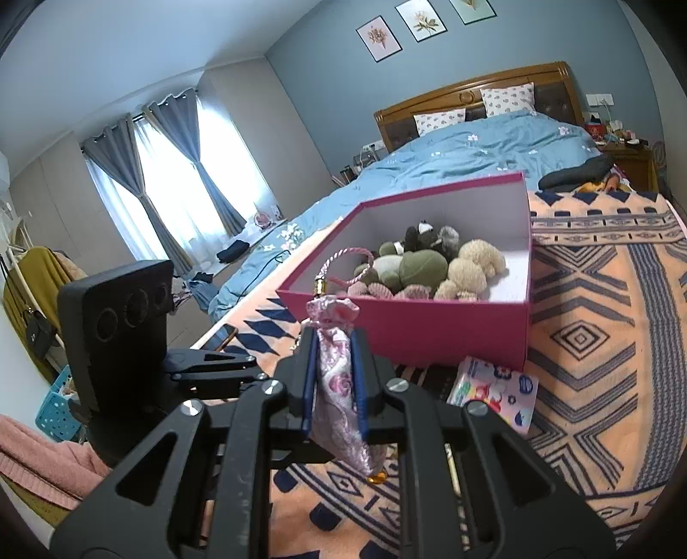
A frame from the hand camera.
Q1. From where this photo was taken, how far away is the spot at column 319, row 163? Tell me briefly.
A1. Approximately 2.93 meters.

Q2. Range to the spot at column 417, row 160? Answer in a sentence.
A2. The spot at column 417, row 160 sits about 1.47 meters away.

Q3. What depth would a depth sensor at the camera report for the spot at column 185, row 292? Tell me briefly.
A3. 2.00 meters.

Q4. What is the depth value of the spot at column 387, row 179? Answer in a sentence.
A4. Its depth is about 1.50 meters.

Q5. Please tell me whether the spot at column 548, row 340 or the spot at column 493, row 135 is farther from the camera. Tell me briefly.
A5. Probably the spot at column 493, row 135.

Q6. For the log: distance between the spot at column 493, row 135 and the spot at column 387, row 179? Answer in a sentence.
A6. It's about 0.73 meters.

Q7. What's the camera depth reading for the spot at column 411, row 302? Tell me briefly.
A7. Somewhere near 0.20 meters.

